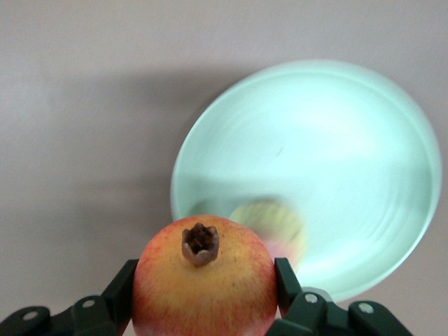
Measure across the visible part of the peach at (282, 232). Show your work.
Physical size ~ 7.7 cm
Edge pixels: (249, 203), (305, 252)
Size in the image = sqrt((305 - 249)**2 + (252 - 203)**2) = 74 px
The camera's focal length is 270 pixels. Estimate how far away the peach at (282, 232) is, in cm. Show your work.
Depth = focal length * physical size / size in the image = 270 * 7.7 / 74 = 28.1 cm
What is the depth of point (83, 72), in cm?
24.2
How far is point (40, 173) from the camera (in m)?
0.28
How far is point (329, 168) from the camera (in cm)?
24.9
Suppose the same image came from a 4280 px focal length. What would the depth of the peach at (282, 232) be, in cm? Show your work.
Depth = focal length * physical size / size in the image = 4280 * 7.7 / 74 = 445.4 cm
